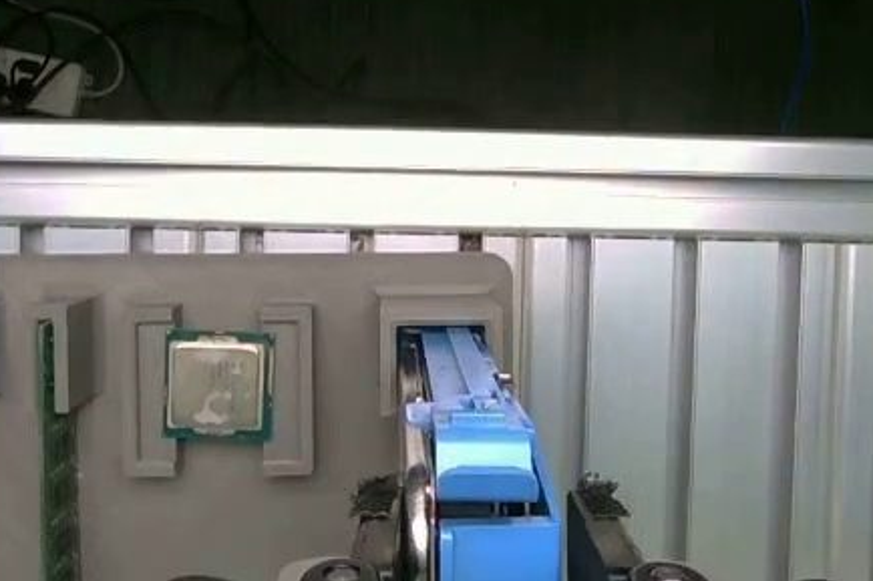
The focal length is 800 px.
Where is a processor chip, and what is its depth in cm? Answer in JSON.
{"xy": [218, 384], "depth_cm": 26.7}
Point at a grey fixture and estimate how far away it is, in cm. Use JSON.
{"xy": [324, 288], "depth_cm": 27.9}
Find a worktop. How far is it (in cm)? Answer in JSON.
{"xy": [787, 399], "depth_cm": 29.3}
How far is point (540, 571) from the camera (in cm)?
13.2
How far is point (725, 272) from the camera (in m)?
0.291
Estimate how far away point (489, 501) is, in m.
0.139
